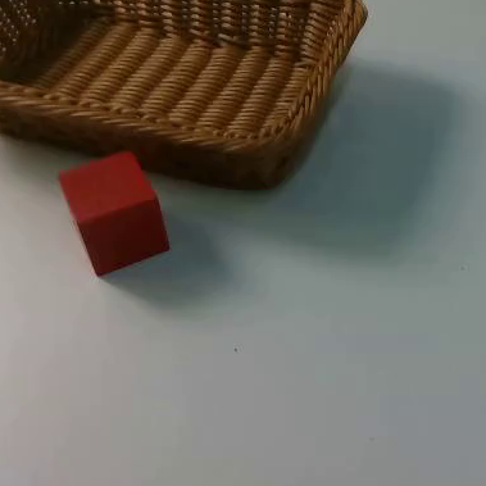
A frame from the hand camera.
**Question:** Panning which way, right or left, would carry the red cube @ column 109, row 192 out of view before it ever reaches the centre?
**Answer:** right

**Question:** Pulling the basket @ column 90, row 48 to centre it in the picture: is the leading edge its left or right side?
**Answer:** right

